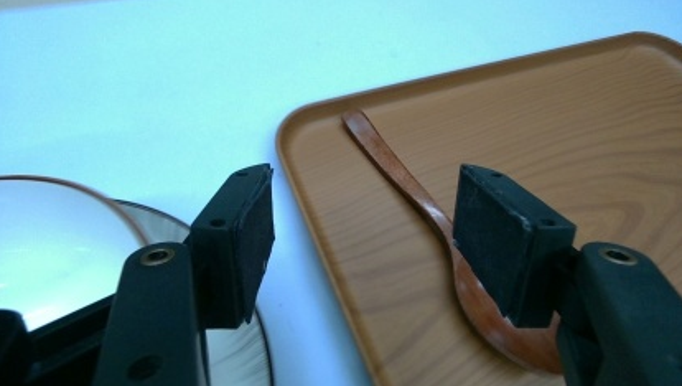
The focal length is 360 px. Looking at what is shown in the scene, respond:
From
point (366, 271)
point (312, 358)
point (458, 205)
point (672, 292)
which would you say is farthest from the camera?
point (366, 271)

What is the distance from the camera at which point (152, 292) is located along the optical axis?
0.061 m

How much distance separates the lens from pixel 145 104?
239 millimetres

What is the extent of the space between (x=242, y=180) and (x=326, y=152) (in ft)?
0.443

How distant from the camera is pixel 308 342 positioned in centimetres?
16.7

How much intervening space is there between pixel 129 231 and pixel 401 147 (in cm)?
16.7

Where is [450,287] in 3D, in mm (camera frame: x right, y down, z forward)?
(57, 49, 185)

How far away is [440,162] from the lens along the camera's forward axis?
9.07 inches

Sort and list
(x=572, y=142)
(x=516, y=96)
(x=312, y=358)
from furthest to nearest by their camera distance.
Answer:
(x=516, y=96) → (x=572, y=142) → (x=312, y=358)

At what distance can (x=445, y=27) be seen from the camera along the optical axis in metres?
0.323

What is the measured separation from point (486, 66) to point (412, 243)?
16.7 cm

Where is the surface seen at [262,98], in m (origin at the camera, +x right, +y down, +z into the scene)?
(-0.055, -0.067, 0.253)

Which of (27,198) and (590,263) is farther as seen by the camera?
(27,198)

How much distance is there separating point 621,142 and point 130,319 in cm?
31.6

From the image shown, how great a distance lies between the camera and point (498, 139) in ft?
0.809

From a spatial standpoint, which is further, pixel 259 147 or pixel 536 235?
pixel 259 147

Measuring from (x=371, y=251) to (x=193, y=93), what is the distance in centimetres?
16.7

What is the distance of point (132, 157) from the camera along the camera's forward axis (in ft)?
0.704

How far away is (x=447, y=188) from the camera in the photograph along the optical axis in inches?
8.62

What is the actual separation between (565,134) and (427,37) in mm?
140

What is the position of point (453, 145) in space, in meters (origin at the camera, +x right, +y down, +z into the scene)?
(0.076, -0.032, 0.240)

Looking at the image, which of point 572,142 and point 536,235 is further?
point 572,142

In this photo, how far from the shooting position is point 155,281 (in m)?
0.064
